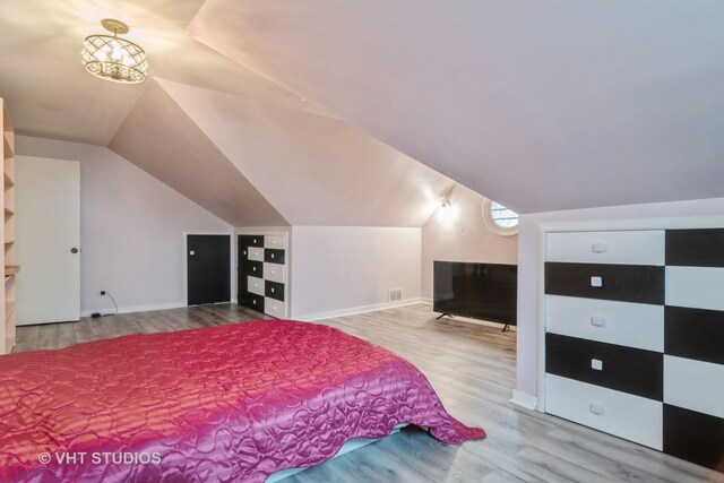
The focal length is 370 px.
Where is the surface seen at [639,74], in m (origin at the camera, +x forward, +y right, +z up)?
(1.30, 0.97, 0.58)

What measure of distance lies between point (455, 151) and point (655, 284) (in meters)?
1.37

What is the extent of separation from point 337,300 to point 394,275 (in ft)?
4.02

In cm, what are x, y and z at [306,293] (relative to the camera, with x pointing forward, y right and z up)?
(525, -79, -73)

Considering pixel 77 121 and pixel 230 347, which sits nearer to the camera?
pixel 230 347

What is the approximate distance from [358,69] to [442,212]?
4.70m

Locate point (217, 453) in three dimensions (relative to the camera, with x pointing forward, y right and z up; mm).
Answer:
(1446, -560, -822)

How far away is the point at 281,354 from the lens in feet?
7.19

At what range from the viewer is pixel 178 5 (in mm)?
1985

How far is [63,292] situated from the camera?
16.4ft

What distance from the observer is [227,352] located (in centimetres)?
222

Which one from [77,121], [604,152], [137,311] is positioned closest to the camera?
[604,152]

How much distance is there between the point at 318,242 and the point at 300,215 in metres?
0.56

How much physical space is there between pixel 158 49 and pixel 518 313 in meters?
3.21

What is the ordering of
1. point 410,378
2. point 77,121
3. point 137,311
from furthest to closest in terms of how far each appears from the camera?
point 137,311 → point 77,121 → point 410,378

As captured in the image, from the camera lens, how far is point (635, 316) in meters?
2.20

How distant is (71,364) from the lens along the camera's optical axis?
1.93 meters

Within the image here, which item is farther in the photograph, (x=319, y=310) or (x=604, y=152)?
(x=319, y=310)

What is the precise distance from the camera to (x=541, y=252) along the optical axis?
103 inches

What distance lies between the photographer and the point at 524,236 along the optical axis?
2.76 meters

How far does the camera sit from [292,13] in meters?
1.60

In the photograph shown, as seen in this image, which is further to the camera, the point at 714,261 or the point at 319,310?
the point at 319,310

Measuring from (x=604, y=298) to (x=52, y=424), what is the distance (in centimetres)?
283
